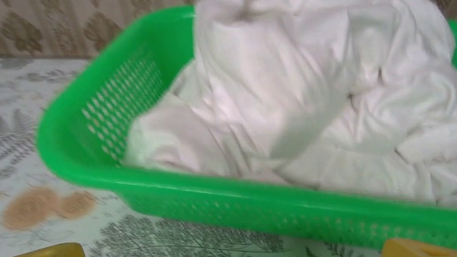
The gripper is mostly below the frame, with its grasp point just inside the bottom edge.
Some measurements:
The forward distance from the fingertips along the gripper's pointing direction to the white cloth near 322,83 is 14.5 cm.
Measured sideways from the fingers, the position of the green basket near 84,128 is 11.3 cm to the left.
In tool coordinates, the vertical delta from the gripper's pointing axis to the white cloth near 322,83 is 1.9 cm up.
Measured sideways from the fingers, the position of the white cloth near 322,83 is 6.7 cm to the right.
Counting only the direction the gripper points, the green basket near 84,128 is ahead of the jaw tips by 14.2 cm.
